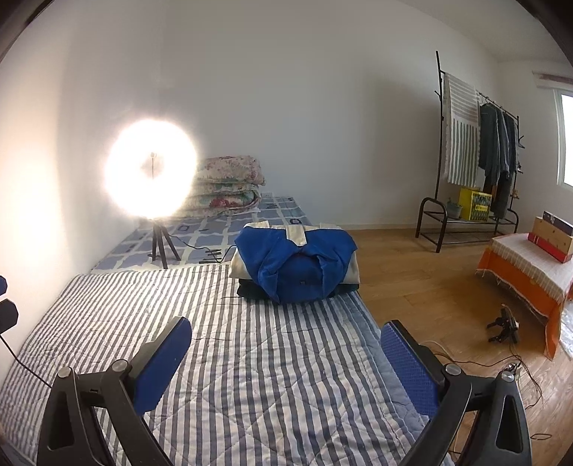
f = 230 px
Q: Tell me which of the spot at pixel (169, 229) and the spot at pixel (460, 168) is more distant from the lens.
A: the spot at pixel (460, 168)
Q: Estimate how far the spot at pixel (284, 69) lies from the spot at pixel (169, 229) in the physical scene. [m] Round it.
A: 1.5 m
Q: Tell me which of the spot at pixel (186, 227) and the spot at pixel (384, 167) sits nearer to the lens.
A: the spot at pixel (186, 227)
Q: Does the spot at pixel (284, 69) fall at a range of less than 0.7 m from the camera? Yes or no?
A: no
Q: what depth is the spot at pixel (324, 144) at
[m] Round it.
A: 1.8 m
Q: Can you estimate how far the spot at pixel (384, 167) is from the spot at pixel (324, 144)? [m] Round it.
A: 0.6 m
